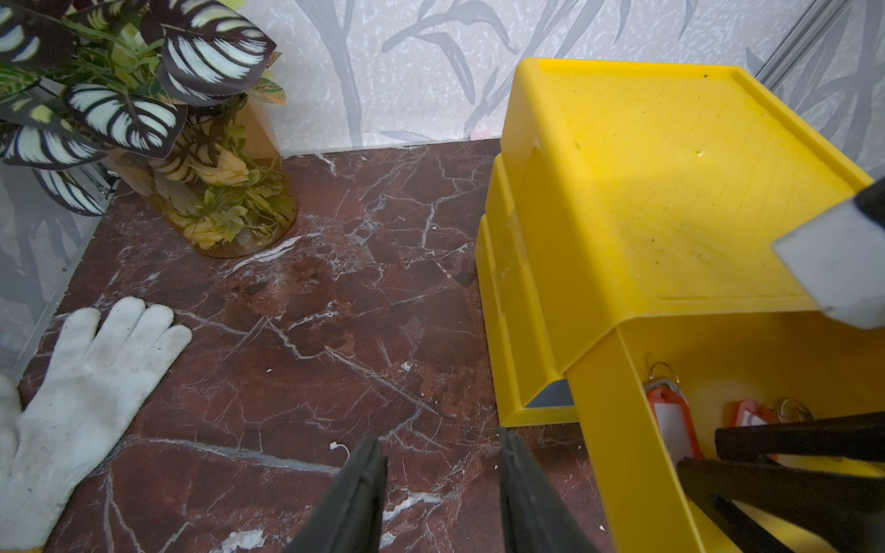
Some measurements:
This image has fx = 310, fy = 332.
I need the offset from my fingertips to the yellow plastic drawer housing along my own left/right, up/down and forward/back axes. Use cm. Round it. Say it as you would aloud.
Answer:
Right by thirteen centimetres, up by six centimetres, forward by twelve centimetres
